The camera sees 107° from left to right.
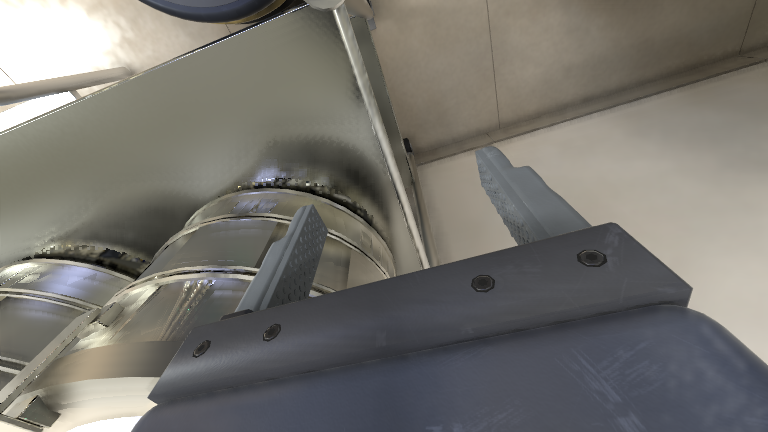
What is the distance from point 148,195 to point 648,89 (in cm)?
133.7

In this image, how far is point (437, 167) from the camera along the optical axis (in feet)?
3.23

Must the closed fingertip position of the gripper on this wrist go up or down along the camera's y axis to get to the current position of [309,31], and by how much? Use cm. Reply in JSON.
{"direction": "up", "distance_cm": 14.2}

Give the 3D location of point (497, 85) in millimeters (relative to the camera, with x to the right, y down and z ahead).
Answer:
(384, -441, 973)

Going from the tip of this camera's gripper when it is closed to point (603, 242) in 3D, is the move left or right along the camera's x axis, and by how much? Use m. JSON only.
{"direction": "right", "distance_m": 0.038}

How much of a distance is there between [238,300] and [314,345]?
0.16 m

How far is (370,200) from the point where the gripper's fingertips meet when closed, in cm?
17.8

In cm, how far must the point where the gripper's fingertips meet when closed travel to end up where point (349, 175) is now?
16.8

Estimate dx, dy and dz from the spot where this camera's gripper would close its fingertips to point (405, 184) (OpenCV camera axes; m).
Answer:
(0.057, -0.080, 0.687)

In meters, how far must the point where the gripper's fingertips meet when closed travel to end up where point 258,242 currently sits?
0.15

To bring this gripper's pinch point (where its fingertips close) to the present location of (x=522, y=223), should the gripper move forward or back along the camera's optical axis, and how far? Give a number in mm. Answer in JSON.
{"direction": "back", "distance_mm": 64}

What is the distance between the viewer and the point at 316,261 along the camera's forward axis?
0.14 m

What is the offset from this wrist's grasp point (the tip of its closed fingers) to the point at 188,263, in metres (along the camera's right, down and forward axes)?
(-0.157, 0.048, 0.067)

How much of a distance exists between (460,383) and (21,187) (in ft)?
1.64

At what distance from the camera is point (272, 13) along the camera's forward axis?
776mm

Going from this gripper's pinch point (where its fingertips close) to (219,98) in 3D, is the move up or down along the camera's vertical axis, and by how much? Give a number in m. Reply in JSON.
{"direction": "up", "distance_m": 0.098}

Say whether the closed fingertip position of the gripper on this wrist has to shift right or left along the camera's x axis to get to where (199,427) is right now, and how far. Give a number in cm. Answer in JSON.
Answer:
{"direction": "left", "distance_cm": 4.1}

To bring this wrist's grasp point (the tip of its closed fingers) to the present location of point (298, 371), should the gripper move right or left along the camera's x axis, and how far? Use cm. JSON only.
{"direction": "left", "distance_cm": 2.4}

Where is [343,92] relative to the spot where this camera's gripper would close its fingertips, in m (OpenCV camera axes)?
(-0.044, -0.103, 0.112)

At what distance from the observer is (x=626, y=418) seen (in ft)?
0.12
